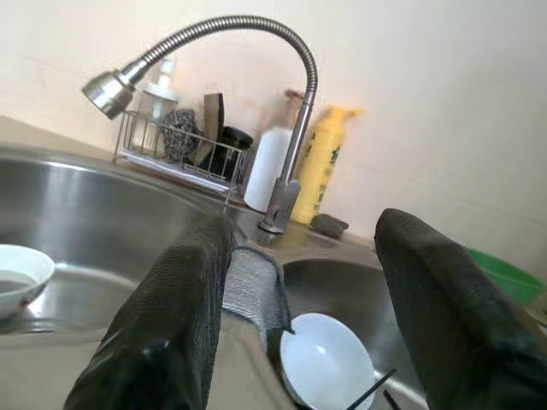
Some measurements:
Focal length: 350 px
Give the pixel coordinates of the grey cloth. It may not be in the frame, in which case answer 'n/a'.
<249, 287>
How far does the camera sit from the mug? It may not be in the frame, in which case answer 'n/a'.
n/a
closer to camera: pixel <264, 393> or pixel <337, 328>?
Should be pixel <264, 393>.
